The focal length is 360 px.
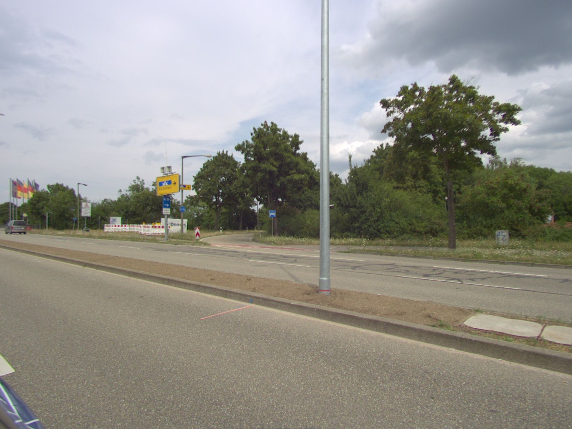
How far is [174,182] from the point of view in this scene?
2617 cm

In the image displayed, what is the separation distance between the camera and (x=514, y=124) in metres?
15.5

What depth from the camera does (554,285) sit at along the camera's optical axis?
828 centimetres

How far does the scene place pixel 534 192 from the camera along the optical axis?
23187 mm

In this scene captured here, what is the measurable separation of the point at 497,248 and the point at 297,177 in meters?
19.1

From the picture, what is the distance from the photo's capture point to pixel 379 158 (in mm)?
47913

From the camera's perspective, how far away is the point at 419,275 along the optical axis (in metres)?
10.0

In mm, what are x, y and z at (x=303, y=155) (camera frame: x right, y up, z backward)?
(1798, 5878, -36647)

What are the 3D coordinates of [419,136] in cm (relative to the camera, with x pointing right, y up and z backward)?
(676, 382, -1803)

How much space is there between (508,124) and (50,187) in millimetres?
86367

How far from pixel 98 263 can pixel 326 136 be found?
8.67 meters

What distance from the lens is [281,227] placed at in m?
39.3

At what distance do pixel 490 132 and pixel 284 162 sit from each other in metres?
21.9

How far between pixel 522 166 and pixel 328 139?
49.9 m

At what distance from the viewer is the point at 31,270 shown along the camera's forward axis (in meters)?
10.8

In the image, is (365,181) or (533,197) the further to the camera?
(365,181)

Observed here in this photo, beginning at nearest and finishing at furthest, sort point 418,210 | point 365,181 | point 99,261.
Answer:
1. point 99,261
2. point 418,210
3. point 365,181

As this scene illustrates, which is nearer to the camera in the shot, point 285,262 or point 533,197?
point 285,262

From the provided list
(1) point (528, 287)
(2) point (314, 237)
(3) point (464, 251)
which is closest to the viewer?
(1) point (528, 287)

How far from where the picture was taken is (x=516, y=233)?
2220 centimetres

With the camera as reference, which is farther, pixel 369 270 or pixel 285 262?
pixel 285 262

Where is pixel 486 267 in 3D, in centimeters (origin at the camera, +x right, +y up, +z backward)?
(713, -185, -1269)

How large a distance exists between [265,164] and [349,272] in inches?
966
